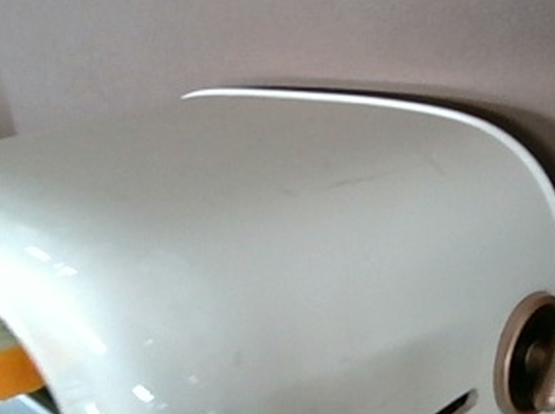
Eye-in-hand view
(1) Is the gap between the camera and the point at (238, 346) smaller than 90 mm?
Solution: Nope.
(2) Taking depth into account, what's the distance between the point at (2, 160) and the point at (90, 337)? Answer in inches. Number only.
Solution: 4.3
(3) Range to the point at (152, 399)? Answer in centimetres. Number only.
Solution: 15.4
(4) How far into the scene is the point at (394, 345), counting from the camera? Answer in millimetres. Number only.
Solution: 181
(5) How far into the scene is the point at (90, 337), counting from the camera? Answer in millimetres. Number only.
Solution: 162
